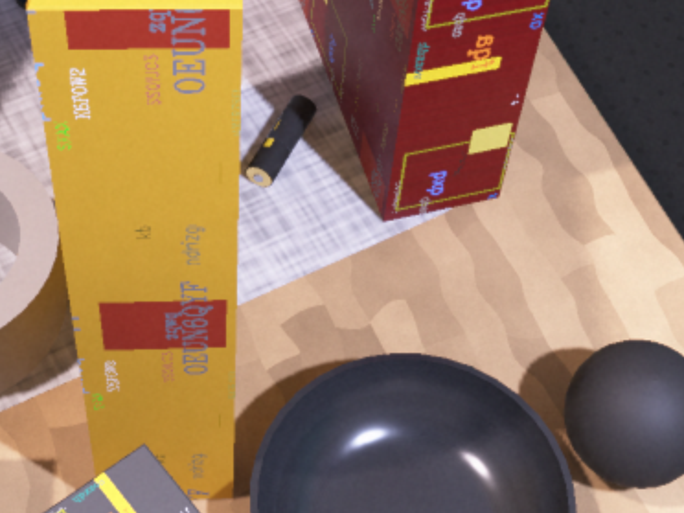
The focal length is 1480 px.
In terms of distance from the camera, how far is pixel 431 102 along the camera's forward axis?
63.0 centimetres

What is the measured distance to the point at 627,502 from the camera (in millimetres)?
629

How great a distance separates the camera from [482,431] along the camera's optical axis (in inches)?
24.72

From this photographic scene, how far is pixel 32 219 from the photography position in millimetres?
630

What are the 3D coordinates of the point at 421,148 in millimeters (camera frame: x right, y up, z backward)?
(36, 48, -657)

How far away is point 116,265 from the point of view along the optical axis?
0.47 meters

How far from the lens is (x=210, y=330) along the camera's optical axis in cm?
50.4

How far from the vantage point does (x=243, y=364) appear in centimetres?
65.3

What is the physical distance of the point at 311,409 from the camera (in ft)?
2.03

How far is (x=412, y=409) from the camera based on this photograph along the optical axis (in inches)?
24.92
